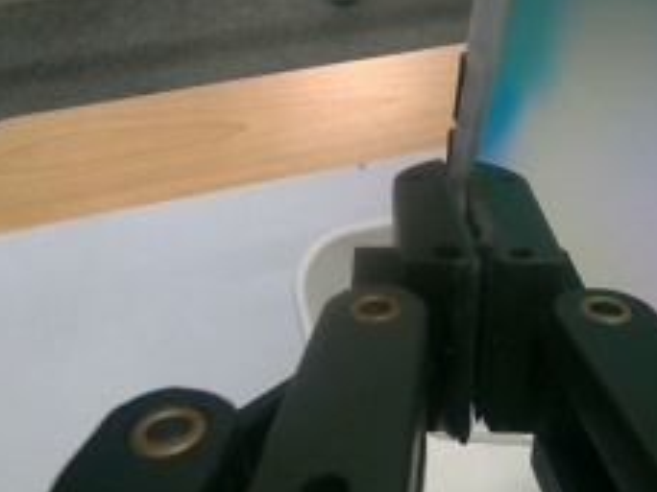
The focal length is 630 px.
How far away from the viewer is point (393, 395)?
0.212 ft

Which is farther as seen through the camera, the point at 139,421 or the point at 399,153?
the point at 399,153

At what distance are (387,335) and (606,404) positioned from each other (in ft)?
0.085

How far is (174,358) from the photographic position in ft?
0.898

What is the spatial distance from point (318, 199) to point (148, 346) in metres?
0.105

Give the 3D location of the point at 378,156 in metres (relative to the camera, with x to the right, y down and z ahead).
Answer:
(0.030, -0.051, 0.358)

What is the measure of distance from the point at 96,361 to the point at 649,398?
252 mm

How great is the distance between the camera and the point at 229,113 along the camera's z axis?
379 millimetres

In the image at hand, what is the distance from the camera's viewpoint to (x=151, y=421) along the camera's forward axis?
0.066 meters

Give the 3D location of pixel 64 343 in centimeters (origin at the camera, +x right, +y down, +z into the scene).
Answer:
(-11.0, 4.2, 27.9)

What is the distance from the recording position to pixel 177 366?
27.1 cm

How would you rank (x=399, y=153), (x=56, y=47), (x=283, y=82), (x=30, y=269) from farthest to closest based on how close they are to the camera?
(x=56, y=47)
(x=283, y=82)
(x=399, y=153)
(x=30, y=269)

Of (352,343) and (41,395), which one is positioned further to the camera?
(41,395)

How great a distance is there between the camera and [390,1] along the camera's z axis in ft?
4.693

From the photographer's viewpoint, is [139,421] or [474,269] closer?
[139,421]

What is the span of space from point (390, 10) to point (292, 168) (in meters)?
1.175

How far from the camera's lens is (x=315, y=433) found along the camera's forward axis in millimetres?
60

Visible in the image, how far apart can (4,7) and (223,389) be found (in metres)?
1.416

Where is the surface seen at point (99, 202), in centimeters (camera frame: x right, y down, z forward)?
(-11.8, -2.2, 34.7)

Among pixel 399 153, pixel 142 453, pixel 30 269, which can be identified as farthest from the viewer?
pixel 399 153

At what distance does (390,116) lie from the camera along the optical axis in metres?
0.374

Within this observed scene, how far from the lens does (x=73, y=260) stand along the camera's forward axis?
302 mm

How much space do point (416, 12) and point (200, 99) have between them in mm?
1146
